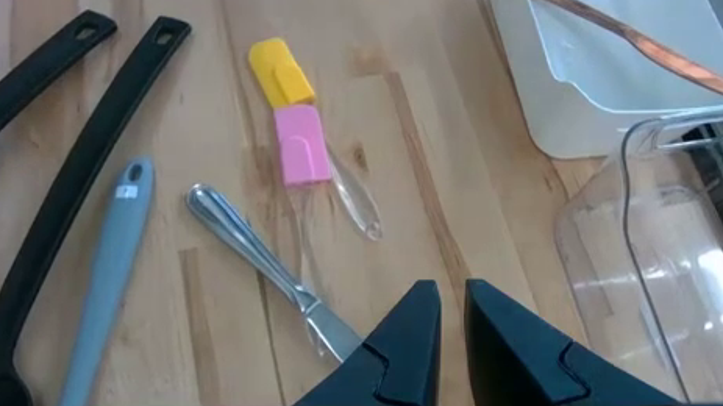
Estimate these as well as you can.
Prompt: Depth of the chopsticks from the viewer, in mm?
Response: I don't see any chopsticks in this image.

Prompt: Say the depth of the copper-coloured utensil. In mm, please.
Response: 374 mm

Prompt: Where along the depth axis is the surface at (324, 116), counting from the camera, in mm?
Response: 375 mm

